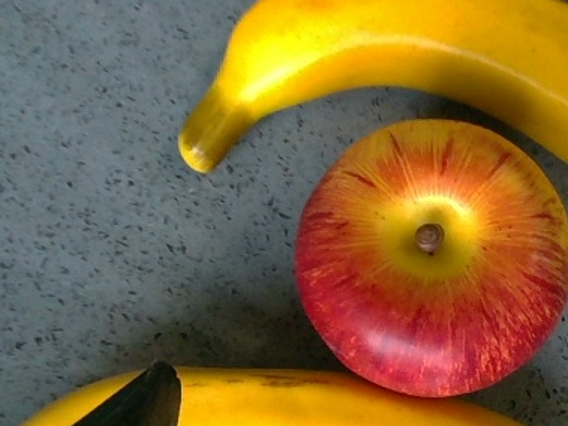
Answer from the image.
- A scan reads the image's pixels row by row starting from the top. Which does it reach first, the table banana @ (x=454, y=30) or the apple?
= the table banana
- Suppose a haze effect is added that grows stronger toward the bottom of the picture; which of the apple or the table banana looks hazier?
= the apple
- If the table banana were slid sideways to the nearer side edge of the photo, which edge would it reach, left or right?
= right
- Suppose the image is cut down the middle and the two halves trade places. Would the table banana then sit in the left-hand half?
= yes
